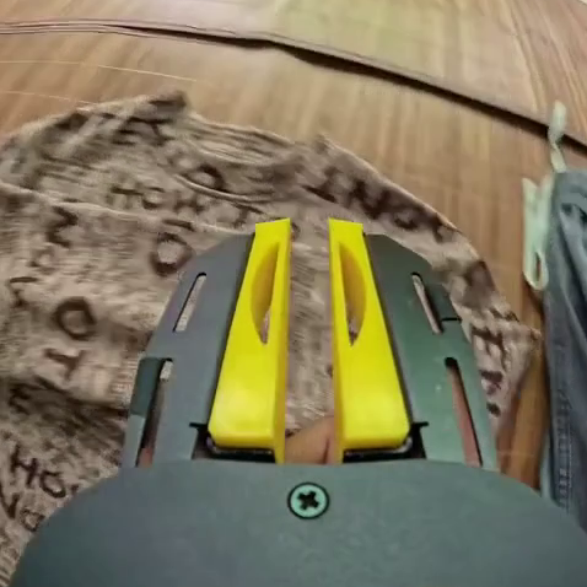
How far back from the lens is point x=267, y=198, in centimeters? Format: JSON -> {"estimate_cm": 26.8}
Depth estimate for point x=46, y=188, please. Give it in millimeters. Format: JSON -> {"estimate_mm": 267}
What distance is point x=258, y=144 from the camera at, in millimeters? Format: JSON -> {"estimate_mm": 271}
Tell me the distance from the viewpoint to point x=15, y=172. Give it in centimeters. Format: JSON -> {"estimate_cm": 25.4}
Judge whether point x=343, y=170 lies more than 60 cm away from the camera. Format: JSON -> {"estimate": false}
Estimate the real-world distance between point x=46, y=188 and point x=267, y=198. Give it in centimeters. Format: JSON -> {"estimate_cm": 21.5}
